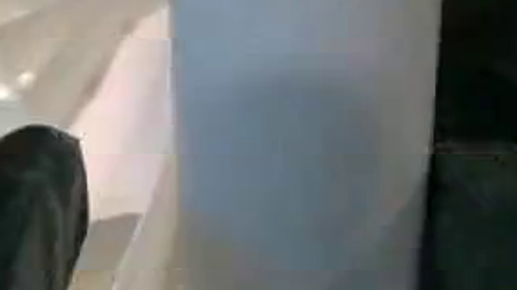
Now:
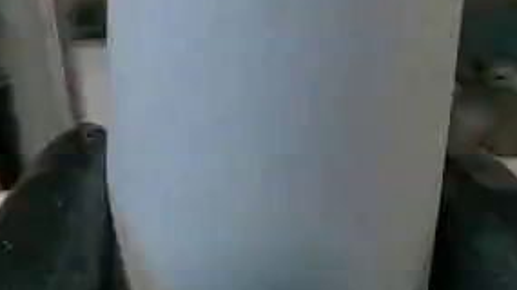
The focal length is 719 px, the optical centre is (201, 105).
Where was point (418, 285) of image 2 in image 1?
on the gripper
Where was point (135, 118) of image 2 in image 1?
moved
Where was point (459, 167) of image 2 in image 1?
on the gripper
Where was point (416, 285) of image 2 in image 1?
on the gripper
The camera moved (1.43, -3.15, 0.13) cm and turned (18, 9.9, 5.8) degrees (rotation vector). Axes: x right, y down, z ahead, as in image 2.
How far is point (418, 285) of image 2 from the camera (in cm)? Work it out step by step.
Match in image 1: it moves with the camera, so can't triangulate
Depth ≈ 6.5 cm
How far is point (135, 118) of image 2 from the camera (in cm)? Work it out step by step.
Match in image 1: it moved, so can't triangulate
Depth ≈ 6.0 cm
